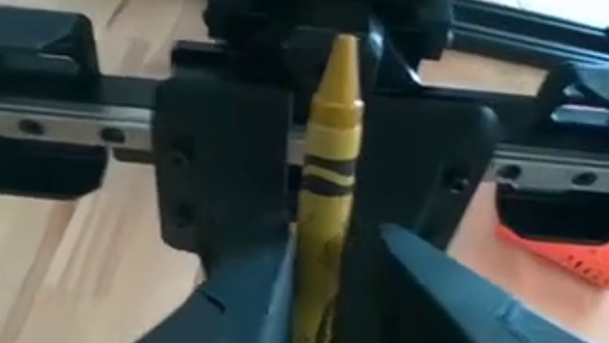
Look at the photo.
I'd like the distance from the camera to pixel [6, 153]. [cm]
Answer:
16.4 centimeters.
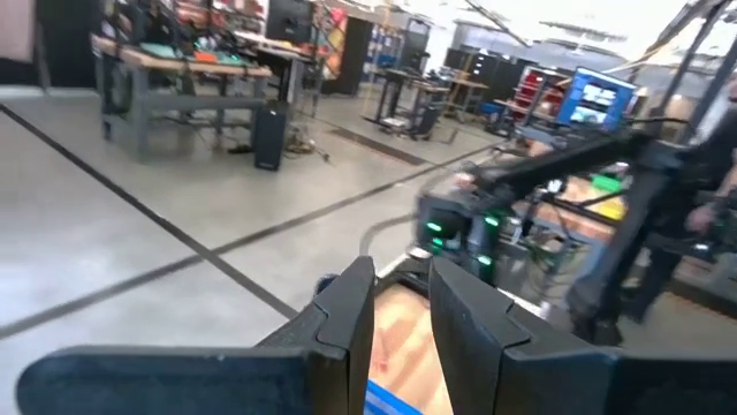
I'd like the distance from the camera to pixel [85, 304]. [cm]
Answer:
164.4 centimeters.
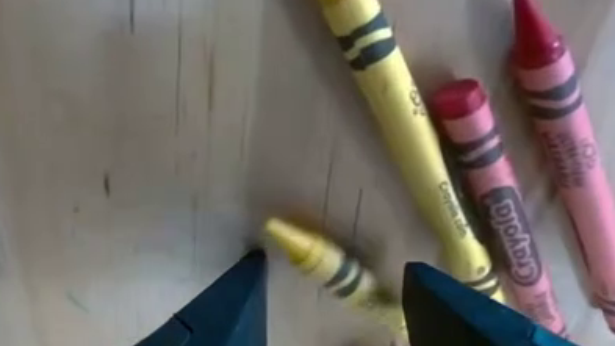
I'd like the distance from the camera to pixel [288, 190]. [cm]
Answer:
9.5 centimeters.
